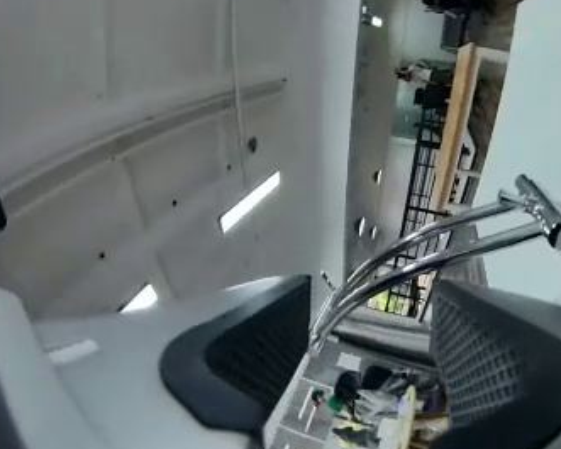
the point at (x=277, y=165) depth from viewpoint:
15.7 feet
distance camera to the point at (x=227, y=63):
9.3 feet
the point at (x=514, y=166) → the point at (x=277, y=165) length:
14.9 feet
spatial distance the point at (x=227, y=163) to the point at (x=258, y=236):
6.2 feet
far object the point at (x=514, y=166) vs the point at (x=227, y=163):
The point at (x=227, y=163)
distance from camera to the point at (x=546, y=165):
0.8 feet
